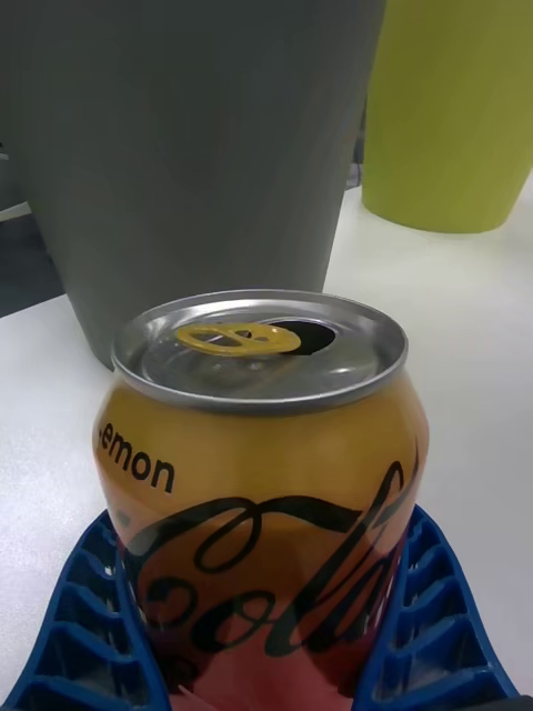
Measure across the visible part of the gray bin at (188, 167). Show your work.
True size ≈ 15.5 cm
Opposite edges: (20, 184), (344, 184)
Apparent size = 344 − 20 = 324 px
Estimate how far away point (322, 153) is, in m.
0.191
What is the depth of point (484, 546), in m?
0.184
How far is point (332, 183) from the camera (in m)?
0.212
